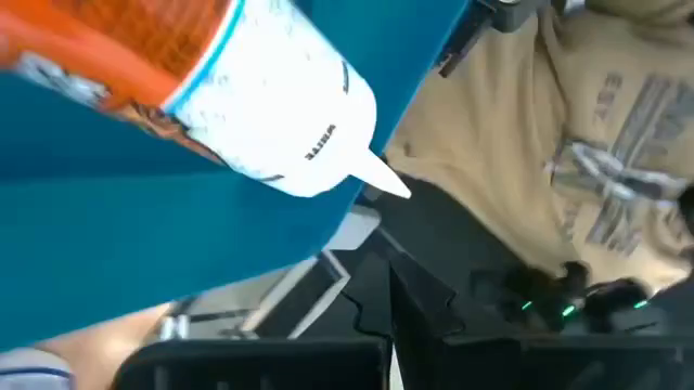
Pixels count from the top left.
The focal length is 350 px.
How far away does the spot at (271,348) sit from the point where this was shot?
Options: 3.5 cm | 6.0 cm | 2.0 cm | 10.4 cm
3.5 cm
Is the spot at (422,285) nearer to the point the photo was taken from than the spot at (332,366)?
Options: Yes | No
No
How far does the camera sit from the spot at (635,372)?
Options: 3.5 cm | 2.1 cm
3.5 cm
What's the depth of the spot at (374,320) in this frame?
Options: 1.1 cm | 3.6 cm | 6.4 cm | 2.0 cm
6.4 cm
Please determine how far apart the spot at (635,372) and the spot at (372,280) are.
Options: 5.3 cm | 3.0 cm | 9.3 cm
5.3 cm
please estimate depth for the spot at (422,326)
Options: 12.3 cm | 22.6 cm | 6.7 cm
6.7 cm
